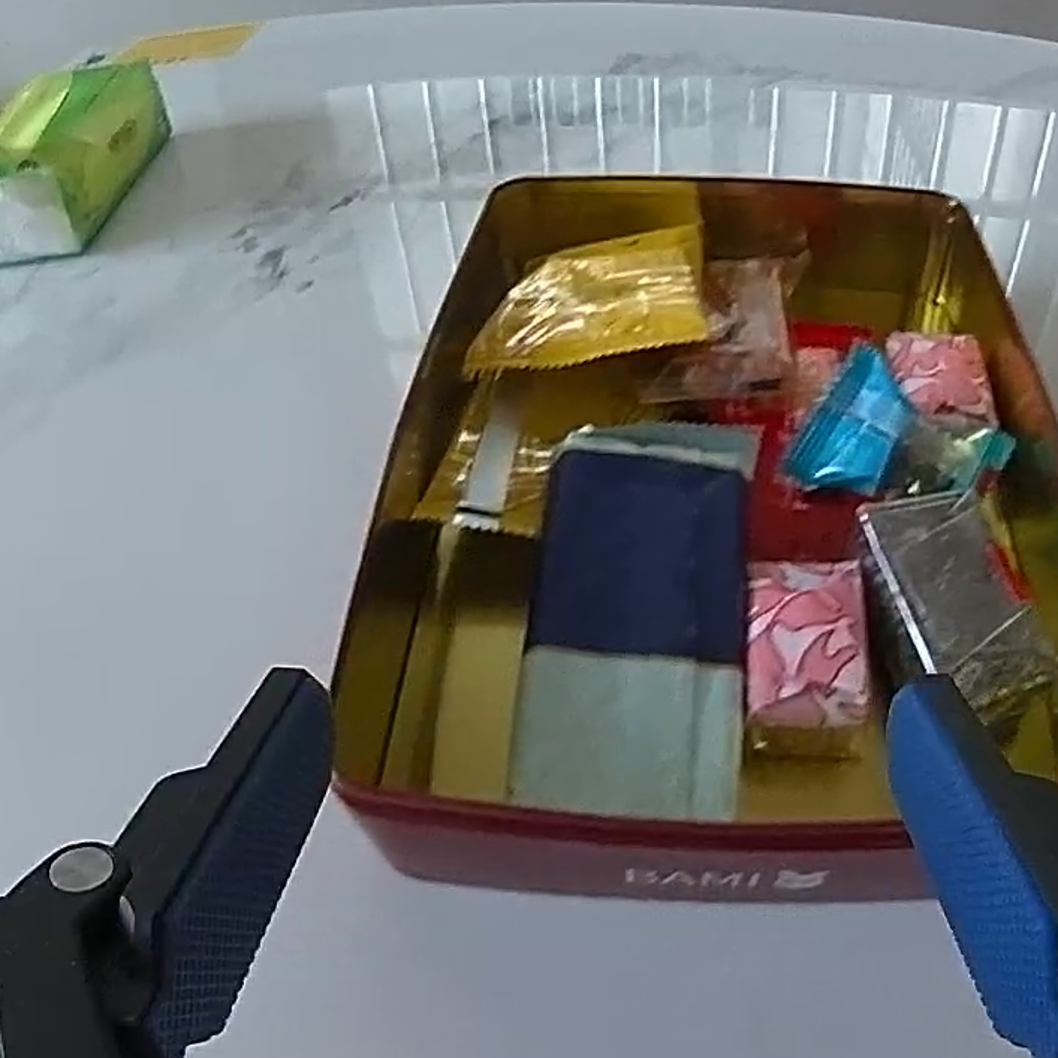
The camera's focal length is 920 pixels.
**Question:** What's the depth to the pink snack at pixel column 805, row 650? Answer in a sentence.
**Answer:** The estimated depth of the pink snack at pixel column 805, row 650 from the camera is 214 mm.

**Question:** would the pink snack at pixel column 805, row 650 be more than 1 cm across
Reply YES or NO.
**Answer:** YES.

